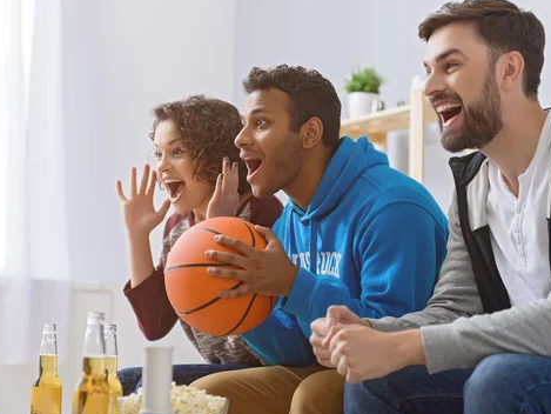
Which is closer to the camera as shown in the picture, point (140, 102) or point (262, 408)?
point (262, 408)

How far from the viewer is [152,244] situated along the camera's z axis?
417 cm

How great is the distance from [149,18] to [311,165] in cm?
228

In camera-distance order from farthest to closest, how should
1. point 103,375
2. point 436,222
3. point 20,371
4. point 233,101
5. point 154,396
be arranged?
point 233,101 → point 20,371 → point 436,222 → point 103,375 → point 154,396

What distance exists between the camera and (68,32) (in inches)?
159

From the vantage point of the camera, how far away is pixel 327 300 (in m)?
1.88

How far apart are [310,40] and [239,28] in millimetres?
424

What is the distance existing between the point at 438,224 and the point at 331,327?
27.1 inches

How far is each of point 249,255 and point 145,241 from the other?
0.83 meters

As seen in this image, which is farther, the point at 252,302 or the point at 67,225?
the point at 67,225

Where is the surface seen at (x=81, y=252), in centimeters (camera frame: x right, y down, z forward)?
(-86, 20, 401)

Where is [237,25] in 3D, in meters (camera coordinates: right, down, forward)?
(-0.19, -0.92, 4.55)

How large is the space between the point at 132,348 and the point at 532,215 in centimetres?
271

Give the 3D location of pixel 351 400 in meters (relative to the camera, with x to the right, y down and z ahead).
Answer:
(0.14, 0.35, 1.62)

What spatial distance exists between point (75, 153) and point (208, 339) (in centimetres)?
178

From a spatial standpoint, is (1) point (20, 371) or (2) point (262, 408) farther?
(1) point (20, 371)

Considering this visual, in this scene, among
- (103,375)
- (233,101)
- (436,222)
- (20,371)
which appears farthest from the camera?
(233,101)

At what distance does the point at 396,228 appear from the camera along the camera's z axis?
6.47 ft

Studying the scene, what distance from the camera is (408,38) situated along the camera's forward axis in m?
3.72

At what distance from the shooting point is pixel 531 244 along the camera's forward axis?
62.9 inches

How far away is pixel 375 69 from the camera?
388 cm

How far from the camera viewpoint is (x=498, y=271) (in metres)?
1.68

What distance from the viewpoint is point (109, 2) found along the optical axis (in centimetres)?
418
